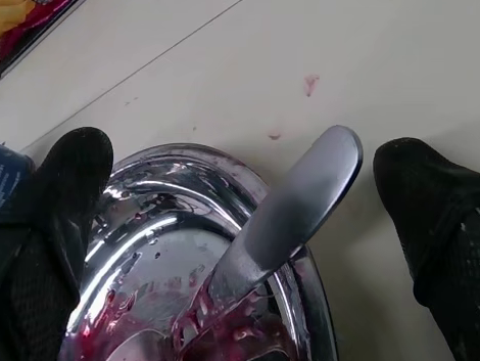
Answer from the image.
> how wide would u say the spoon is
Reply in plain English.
The width across the spoon works out to 1.2 cm.
